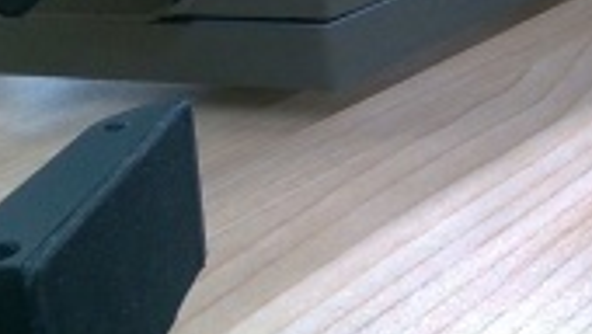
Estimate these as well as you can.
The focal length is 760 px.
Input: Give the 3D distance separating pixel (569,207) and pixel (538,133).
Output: About 2.6 centimetres.
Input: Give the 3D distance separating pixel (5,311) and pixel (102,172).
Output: About 1.8 centimetres.
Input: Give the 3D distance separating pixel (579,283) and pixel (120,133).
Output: About 10.4 centimetres.
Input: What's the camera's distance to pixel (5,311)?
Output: About 7.2 centimetres.
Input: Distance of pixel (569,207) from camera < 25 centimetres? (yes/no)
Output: Yes.
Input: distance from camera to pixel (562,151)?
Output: About 18.2 centimetres.
